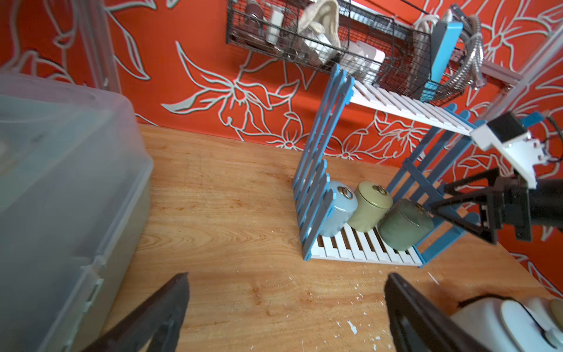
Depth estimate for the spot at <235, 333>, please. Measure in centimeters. 27.3 cm.
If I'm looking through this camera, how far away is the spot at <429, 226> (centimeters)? Around 40.3 cm.
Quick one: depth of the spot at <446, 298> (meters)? Somewhere near 0.408 m.
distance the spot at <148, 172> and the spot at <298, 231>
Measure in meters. Close to 0.295 m.
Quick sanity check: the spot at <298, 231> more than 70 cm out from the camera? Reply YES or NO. NO.
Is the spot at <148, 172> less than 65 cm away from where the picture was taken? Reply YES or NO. YES.
